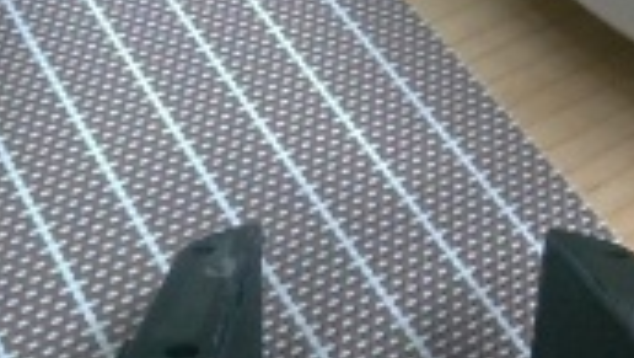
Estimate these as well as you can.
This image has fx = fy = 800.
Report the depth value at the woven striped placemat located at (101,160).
~128mm.
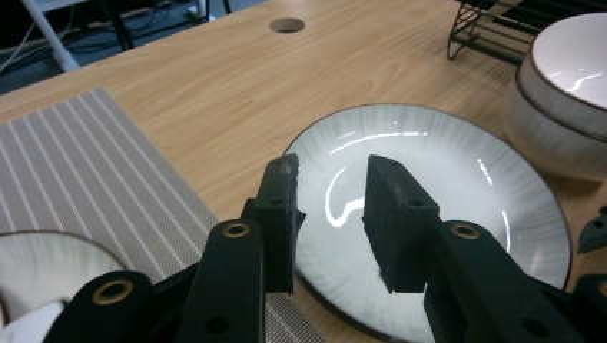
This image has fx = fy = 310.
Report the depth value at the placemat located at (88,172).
~259mm.
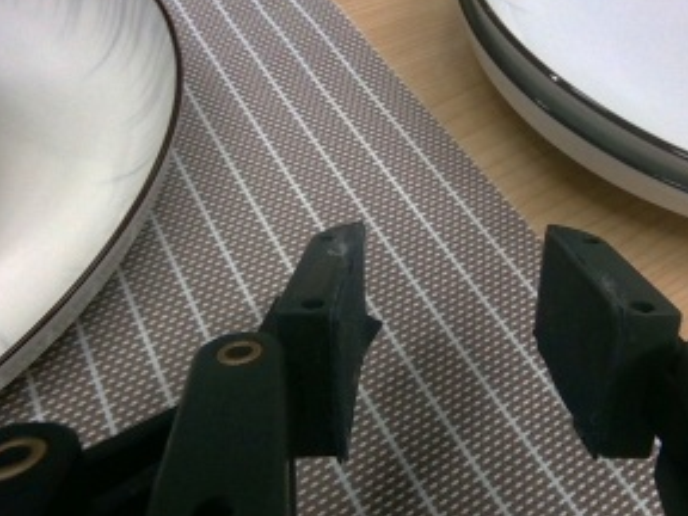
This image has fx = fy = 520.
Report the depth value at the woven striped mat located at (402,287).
~134mm.
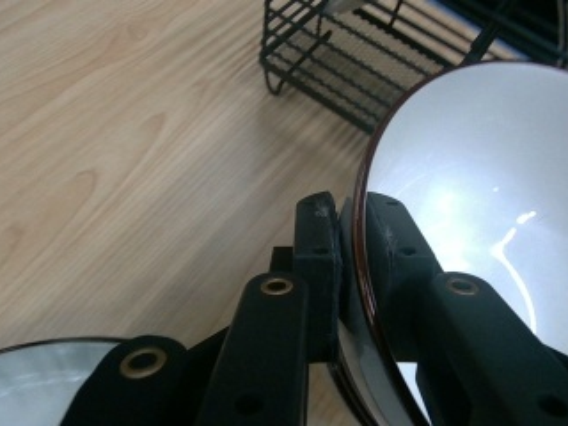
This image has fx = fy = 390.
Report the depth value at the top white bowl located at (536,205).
~171mm.
